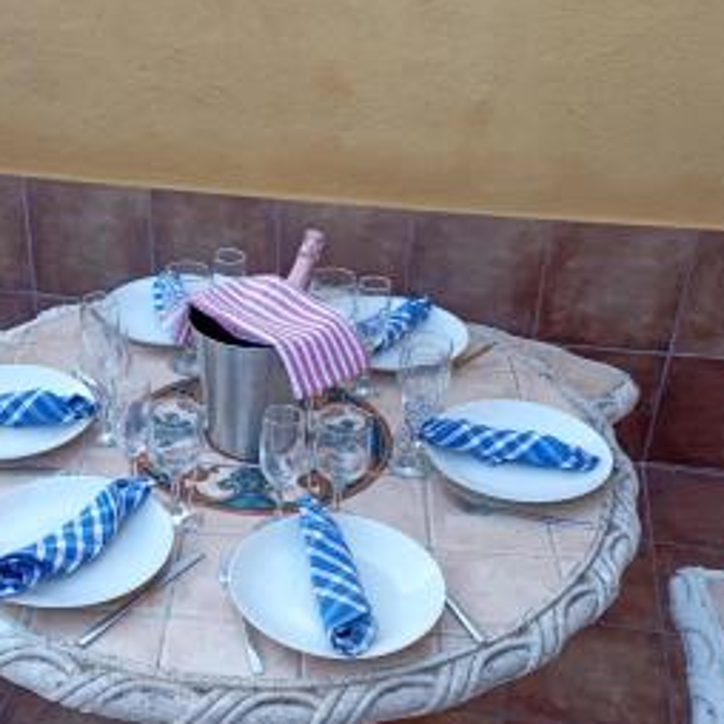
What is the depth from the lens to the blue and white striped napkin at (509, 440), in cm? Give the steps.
Edge pixels: (419, 432), (598, 463)
True size across the line of sight ≈ 29.8 cm
Size in pixels = sqrt((598 - 419)^2 + (463 - 432)^2) = 182 px
Focal length ≈ 1090 px
Distance = focal length * true size / size in pixels = 1090 * 29.8 / 182 = 178.5 cm
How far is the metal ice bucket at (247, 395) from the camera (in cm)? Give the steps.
Edge pixels: (212, 318), (234, 459)
True size across the line of sight ≈ 23.2 cm
Size in pixels = sqrt((234 - 212)^2 + (459 - 318)^2) = 143 px
Distance = focal length * true size / size in pixels = 1090 * 23.2 / 143 = 176.8 cm
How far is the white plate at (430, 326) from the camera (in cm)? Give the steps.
Edge pixels: (371, 356), (464, 355)
True size across the line of sight ≈ 18.3 cm
Size in pixels = sqrt((464 - 371)^2 + (356 - 355)^2) = 93 px
Distance = focal length * true size / size in pixels = 1090 * 18.3 / 93 = 214.5 cm
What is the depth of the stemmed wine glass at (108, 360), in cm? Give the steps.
Edge pixels: (100, 292), (113, 446)
True size across the line of sight ≈ 27.5 cm
Size in pixels = sqrt((113 - 100)^2 + (446 - 292)^2) = 155 px
Distance = focal length * true size / size in pixels = 1090 * 27.5 / 155 = 193.4 cm
